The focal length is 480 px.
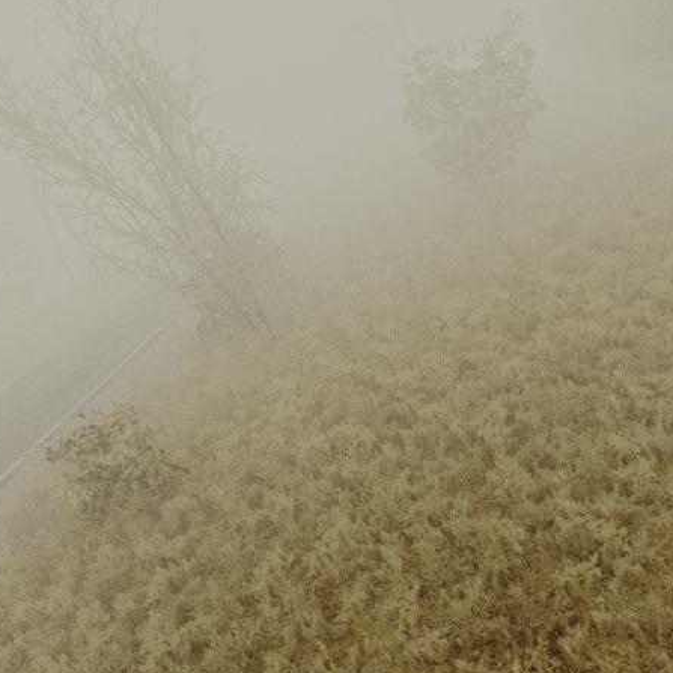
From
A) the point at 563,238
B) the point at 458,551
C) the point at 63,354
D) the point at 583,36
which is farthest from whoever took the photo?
the point at 583,36

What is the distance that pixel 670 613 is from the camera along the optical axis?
15.8 ft

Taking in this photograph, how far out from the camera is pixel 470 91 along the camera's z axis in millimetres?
16674

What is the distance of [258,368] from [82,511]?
16.3 ft

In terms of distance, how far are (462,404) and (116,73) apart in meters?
12.1

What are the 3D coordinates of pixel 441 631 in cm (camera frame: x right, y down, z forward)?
(113, 324, 550)

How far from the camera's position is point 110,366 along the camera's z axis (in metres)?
16.9

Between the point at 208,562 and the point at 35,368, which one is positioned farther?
the point at 35,368

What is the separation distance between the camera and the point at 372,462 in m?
7.51

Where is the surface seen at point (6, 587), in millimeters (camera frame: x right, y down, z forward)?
(-5918, 4498, 8159)

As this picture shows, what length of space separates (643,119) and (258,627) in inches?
833

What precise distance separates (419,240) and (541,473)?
10.9 m

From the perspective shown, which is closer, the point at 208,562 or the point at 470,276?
the point at 208,562

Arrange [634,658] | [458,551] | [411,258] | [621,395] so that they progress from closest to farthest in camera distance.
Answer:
[634,658], [458,551], [621,395], [411,258]

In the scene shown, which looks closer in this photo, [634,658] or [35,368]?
[634,658]

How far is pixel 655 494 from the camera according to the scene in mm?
6140

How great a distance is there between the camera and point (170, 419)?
39.2 ft

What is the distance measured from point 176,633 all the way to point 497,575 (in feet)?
13.3

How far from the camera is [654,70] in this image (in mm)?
24222

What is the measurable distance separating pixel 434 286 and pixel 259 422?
5812 millimetres

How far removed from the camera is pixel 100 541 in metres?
8.57
